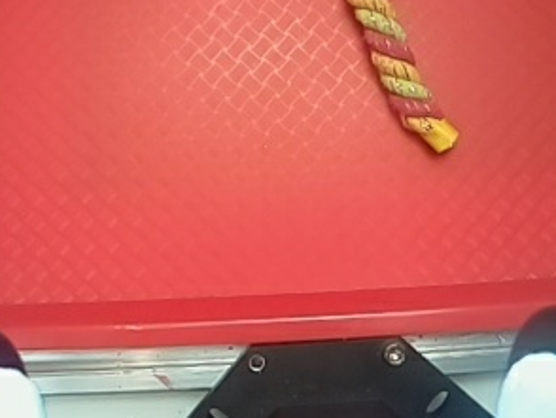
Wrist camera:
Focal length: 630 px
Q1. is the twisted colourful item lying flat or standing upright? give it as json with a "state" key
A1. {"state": "lying flat"}

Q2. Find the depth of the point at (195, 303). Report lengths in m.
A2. 0.284

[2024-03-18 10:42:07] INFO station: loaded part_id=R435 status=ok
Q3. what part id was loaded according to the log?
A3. R435

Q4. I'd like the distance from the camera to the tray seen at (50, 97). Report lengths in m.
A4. 0.284

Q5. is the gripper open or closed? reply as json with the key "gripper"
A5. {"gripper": "open"}

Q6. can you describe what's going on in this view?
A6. a red surface with a woven-looking texture fills most of the view, and a twisted, multicoloured stick-like item pokes in from the top, right of centre. along the bottom there's a metallic strip and a black bracket with screws, with a dark and whitish rounded part at each lower corner.

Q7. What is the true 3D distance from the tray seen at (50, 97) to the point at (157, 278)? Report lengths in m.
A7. 0.099

